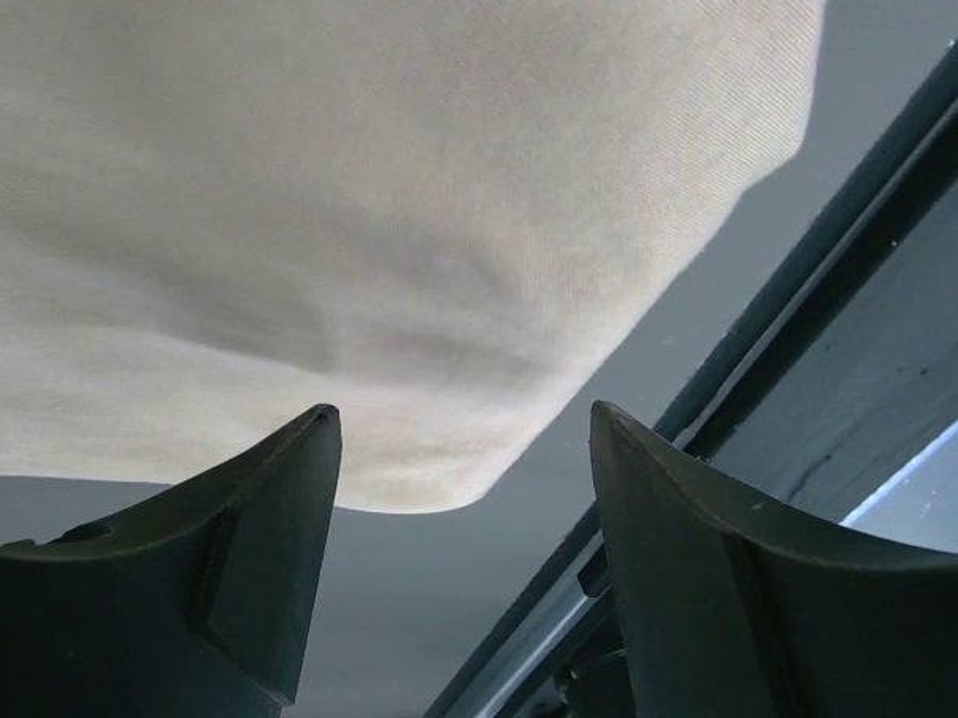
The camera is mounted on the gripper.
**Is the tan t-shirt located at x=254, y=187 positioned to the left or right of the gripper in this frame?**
left

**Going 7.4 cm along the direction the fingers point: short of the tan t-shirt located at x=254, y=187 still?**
no

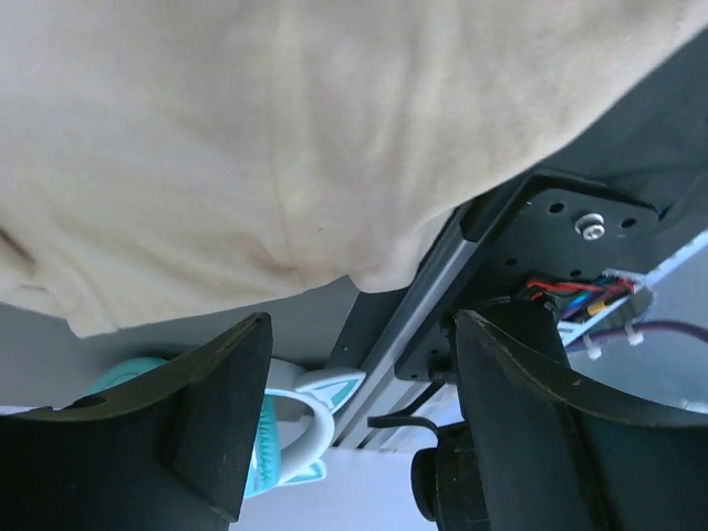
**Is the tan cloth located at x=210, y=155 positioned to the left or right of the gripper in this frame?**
left

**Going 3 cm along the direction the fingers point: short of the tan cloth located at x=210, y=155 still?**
yes

